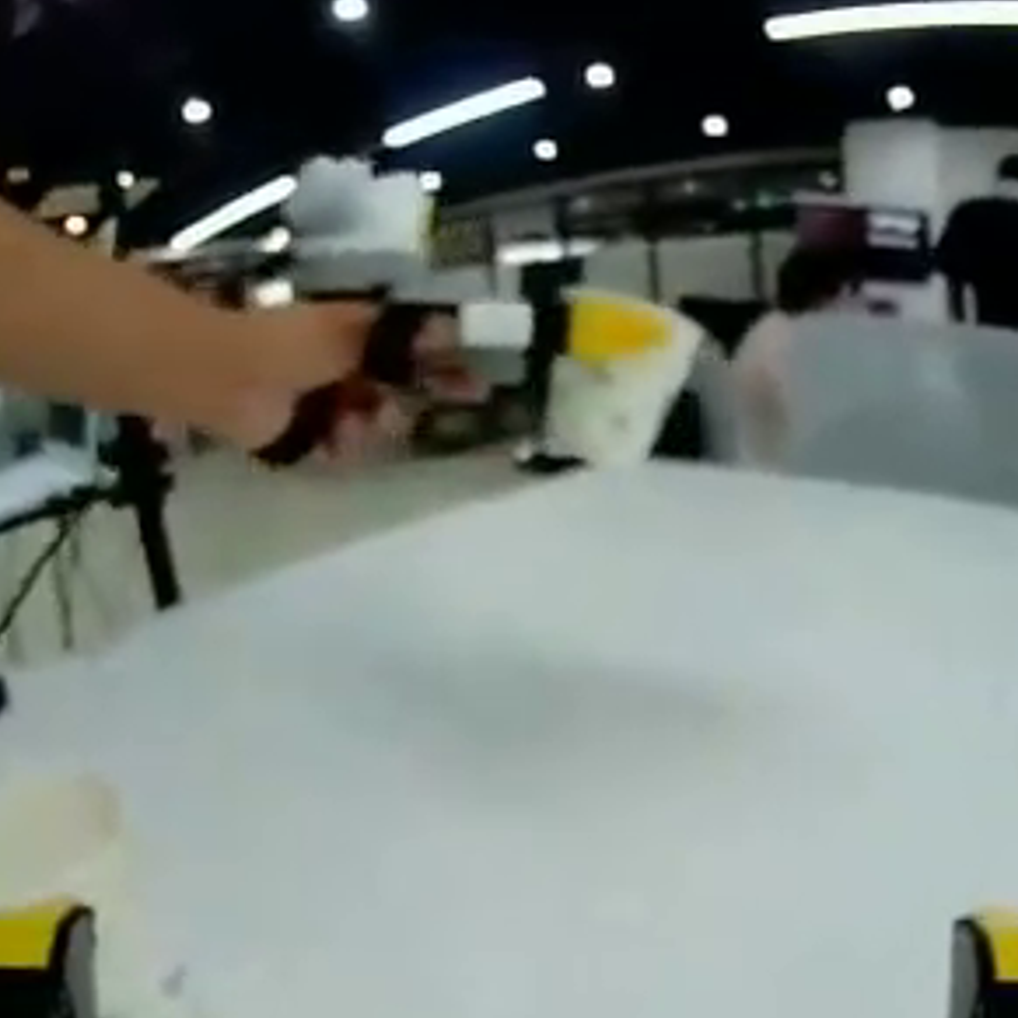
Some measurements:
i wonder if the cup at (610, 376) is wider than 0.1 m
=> no
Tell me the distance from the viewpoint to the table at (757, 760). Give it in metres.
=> 0.400 m
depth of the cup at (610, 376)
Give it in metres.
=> 0.341 m
